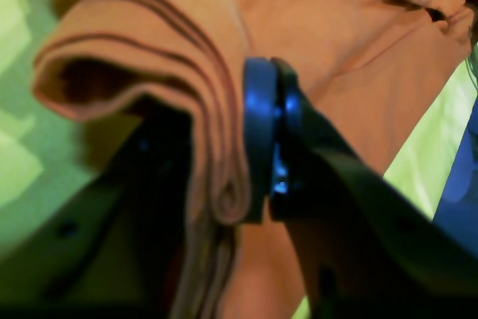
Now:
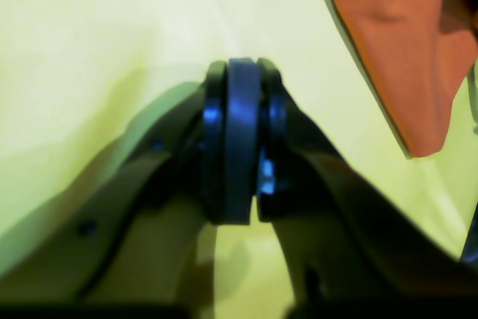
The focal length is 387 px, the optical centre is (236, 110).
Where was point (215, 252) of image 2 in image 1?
hidden
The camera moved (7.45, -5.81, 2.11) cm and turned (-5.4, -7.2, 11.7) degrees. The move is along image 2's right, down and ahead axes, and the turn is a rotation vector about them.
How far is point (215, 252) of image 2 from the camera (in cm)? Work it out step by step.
Match in image 1: hidden, so can't triangulate
Depth ~ 13.0 cm
